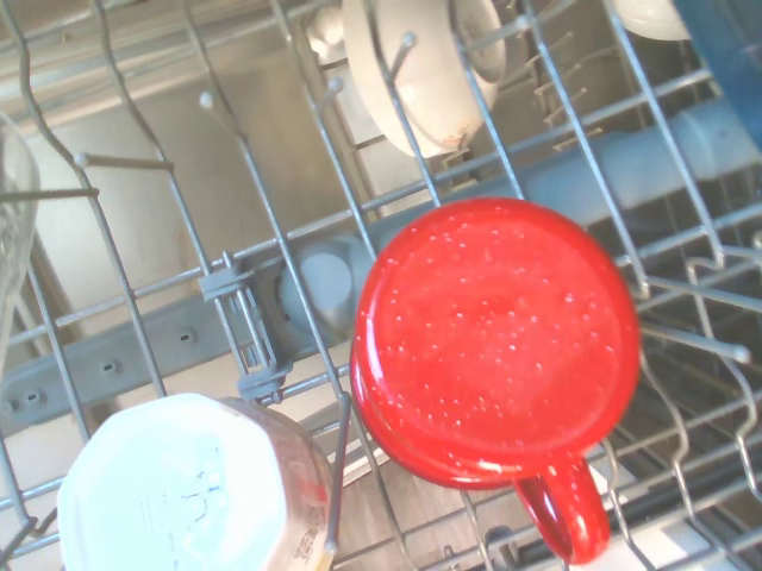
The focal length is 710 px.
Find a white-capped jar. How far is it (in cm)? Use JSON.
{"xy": [189, 494], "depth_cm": 18.9}
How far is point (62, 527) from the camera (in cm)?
18.4
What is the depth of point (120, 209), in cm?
57.1
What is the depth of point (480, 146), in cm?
64.5
